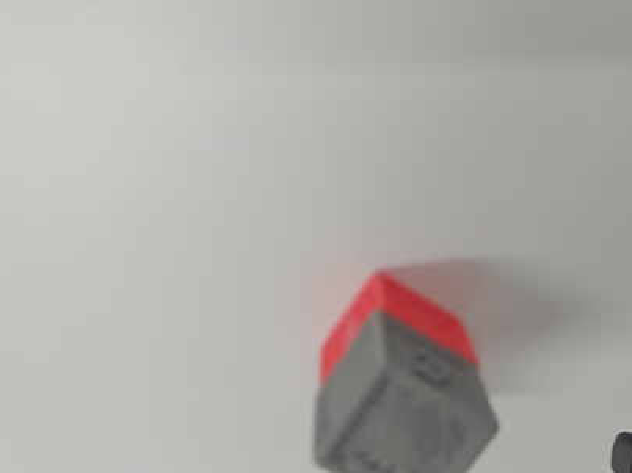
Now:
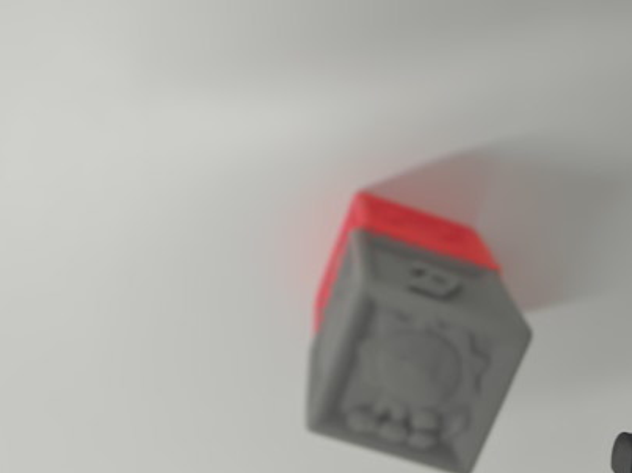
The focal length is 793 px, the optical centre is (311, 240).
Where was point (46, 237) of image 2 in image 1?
[112, 250]
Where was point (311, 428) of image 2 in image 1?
[315, 462]
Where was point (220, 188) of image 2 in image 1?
[266, 243]
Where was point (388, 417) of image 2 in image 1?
[376, 466]
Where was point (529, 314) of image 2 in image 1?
[488, 396]
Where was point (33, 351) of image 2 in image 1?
[76, 340]
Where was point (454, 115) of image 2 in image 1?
[466, 228]
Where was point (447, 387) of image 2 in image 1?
[426, 453]
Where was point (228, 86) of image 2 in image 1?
[293, 165]
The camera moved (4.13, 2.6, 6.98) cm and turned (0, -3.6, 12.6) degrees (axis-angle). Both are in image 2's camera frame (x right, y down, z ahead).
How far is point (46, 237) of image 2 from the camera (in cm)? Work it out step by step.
Same point in image 1: (112, 250)
Lens distortion: small
Without the rotation = (112, 250) rotated by (0, 3.6, -12.6) degrees = (171, 287)
Parallax in x = 171 - 46 = 125 px
Pixels from centre = 171 - 311 = -140 px
Depth = (focal length * move right - pixels from centre * move ahead) / parallax = (793 * 4.13 - (-140) * 6.98) / 125 = (3275.09 - (-977.2)) / 125 = 4252.29 / 125 = 34.0 cm
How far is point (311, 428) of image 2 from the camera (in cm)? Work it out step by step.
Same point in image 1: (315, 462)
Lens distortion: small
Without the rotation = (315, 462) rotated by (0, 3.6, -12.6) degrees = (413, 451)
Parallax in x = 413 - 311 = 102 px
Pixels from centre = 413 - 311 = 102 px
Depth = (focal length * move right - pixels from centre * move ahead) / parallax = (793 * 4.13 - 102 * 6.98) / 102 = (3275.09 - 711.96) / 102 = 2563.13 / 102 = 25.1 cm
